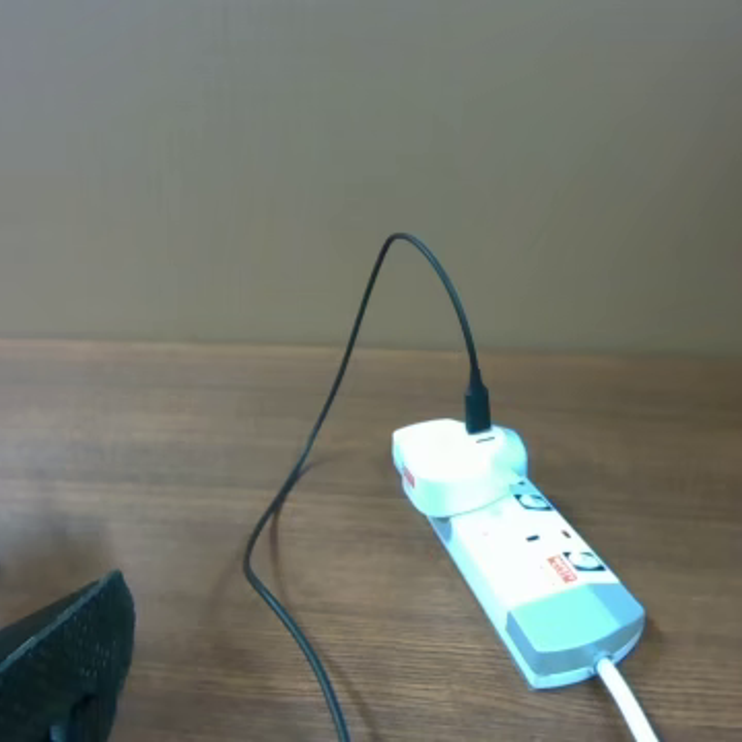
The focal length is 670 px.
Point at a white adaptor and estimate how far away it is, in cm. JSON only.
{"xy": [559, 606], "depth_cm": 31.5}
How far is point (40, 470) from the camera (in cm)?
45.8
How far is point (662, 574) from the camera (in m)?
0.372
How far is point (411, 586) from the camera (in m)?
0.362
